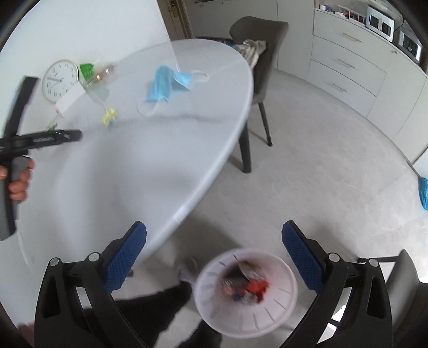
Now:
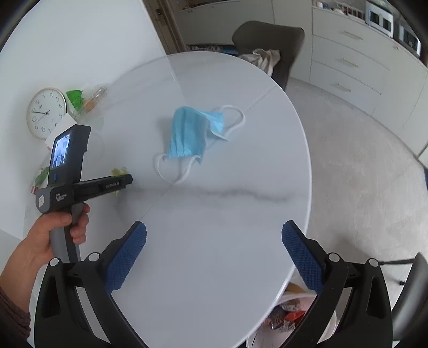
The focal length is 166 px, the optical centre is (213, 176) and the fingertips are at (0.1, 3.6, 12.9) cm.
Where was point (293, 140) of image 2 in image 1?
[239, 92]
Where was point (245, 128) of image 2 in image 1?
[207, 84]
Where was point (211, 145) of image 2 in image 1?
[178, 93]
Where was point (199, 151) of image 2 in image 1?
[167, 94]
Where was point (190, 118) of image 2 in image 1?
[163, 71]
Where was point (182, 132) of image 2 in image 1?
[158, 82]
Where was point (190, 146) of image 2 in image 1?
[162, 91]
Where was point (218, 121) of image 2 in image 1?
[186, 78]
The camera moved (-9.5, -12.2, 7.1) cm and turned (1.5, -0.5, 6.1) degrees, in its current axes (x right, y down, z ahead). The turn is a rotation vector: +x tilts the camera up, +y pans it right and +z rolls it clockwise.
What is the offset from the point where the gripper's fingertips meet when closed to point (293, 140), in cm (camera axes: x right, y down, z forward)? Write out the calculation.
In image 1: (239, 92)
Lens distortion: too large to triangulate
Estimated depth ≈ 25.2 cm
Right of the camera ≈ 13.4 cm
Down from the camera ≈ -6.0 cm
Offset = (right, down, depth) − fingertips = (13.4, -6.0, 25.2) − (0.1, 3.6, 12.9) = (13.3, -9.6, 12.3) cm
Between the fingers? no
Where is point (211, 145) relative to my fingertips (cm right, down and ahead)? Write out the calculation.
In image 1: (178, 93)
Lens distortion: too large to triangulate
Estimated depth ≈ 28.3 cm
Right of the camera = (x − centre x) × depth / focal length = (211 − 213) × 28.3 / 166 = -0.3 cm
Down from the camera = (y − centre y) × depth / focal length = (145 − 176) × 28.3 / 166 = -5.3 cm
Offset = (right, down, depth) − fingertips = (-0.3, -5.3, 28.3) − (0.1, 3.6, 12.9) = (-0.4, -8.9, 15.4) cm
Between the fingers? no
